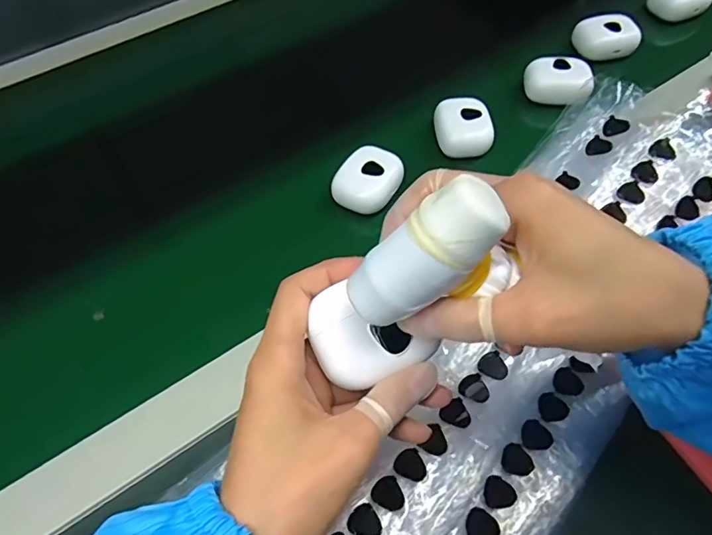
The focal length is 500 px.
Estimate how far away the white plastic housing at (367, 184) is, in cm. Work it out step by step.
Edges: (388, 151), (347, 209)
True span ≈ 5.7 cm
Span in the image = sqrt((388 - 347)^2 + (209 - 151)^2) = 71 px
Distance = focal length * true span / span in the image = 500 * 5.7 / 71 = 40.1 cm
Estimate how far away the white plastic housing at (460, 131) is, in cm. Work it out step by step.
Edges: (465, 96), (465, 158)
True span ≈ 5.3 cm
Span in the image = 158 - 96 = 62 px
Distance = focal length * true span / span in the image = 500 * 5.3 / 62 = 42.7 cm
